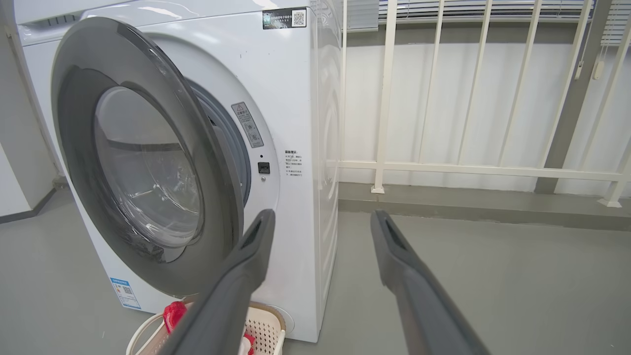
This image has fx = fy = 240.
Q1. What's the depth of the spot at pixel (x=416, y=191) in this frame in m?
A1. 1.421 m.

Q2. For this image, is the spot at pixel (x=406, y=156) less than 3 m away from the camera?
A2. Yep

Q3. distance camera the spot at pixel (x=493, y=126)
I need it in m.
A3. Roughly 1.255 m from the viewpoint.

